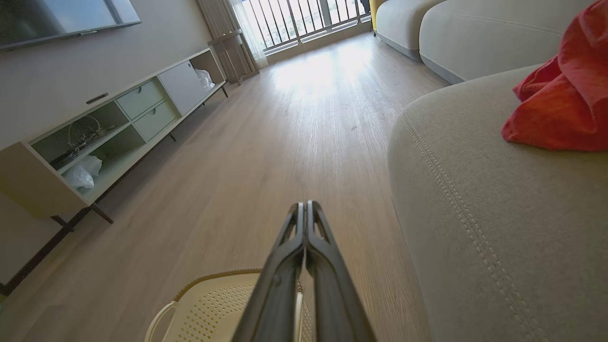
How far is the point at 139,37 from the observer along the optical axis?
196.5 centimetres

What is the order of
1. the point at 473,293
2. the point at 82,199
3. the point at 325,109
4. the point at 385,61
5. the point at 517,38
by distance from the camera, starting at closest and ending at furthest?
the point at 473,293 → the point at 517,38 → the point at 82,199 → the point at 325,109 → the point at 385,61

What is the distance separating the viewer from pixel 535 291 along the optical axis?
166 mm

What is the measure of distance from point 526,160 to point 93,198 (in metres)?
1.480

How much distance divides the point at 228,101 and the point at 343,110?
1514mm

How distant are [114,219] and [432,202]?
58.16 inches

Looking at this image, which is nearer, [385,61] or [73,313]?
[73,313]

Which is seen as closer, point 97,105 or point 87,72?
point 97,105

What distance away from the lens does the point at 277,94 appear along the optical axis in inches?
79.76

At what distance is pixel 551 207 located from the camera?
0.621 ft

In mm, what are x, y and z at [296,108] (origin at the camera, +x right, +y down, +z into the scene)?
(-43, -422, 1605)

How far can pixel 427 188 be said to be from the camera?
33.1 centimetres

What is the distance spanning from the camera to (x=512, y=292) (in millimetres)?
180

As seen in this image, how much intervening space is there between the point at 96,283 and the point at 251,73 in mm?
2854

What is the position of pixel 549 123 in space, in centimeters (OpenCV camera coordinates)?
(23.7, -4.5, 21.6)

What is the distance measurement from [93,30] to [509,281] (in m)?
2.321

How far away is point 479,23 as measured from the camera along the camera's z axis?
30.81 inches

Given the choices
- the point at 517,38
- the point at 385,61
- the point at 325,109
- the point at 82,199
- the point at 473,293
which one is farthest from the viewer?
the point at 385,61

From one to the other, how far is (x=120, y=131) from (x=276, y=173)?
1060mm

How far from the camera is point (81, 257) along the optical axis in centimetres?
102.2

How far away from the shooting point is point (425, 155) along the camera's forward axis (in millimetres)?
350

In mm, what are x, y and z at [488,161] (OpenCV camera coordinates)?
(207, -10, 258)

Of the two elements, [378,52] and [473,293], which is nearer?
[473,293]
